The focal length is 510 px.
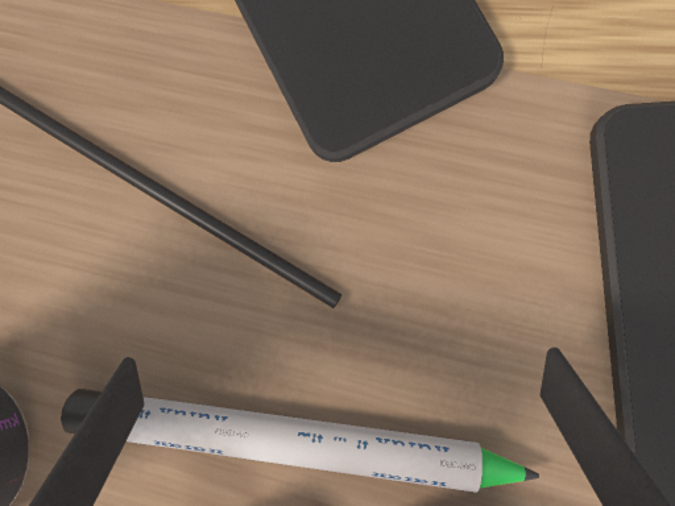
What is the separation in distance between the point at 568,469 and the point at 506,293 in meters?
0.058

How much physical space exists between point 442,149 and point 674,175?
0.234 ft

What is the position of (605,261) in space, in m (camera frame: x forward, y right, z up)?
(0.160, 0.084, -0.003)

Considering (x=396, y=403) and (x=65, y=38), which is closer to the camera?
(x=396, y=403)

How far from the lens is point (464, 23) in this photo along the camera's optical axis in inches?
6.61

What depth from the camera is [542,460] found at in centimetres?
16.0

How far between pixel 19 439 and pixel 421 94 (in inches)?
6.74

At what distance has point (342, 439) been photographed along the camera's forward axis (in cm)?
15.3

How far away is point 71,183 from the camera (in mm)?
181

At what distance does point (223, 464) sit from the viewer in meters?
0.167

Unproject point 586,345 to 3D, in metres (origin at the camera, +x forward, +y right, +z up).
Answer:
(0.162, 0.079, -0.030)

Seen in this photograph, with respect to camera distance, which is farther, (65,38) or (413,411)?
(65,38)

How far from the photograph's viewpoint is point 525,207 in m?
0.168

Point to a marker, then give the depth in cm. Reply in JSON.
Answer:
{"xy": [310, 443], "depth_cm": 15.2}

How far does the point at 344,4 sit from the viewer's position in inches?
6.76

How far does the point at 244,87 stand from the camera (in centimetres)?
18.0

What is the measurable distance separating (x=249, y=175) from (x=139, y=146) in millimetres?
42
